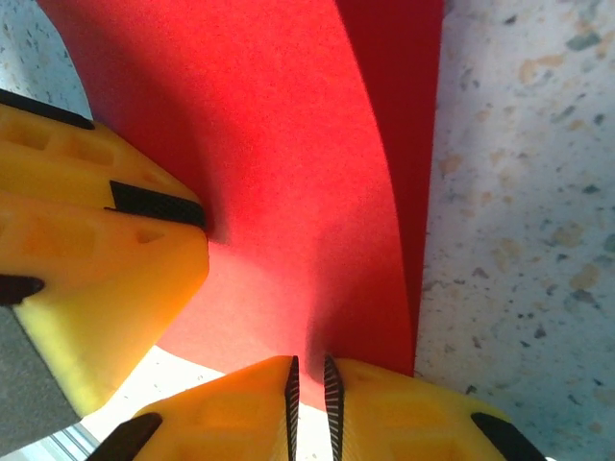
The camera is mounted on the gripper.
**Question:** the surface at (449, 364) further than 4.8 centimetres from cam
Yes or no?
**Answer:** yes

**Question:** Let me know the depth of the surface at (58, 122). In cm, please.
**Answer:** In this image, the depth of the surface at (58, 122) is roughly 9.0 centimetres.

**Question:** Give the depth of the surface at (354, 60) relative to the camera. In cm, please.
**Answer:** Looking through the camera, the surface at (354, 60) is about 6.2 centimetres away.

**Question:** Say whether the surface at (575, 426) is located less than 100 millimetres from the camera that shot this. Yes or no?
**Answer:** yes

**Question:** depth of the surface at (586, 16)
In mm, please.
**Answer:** The distance between the lens and the surface at (586, 16) is 46 millimetres.

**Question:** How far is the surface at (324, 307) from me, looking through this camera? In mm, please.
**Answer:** In this image, the depth of the surface at (324, 307) is roughly 85 millimetres.

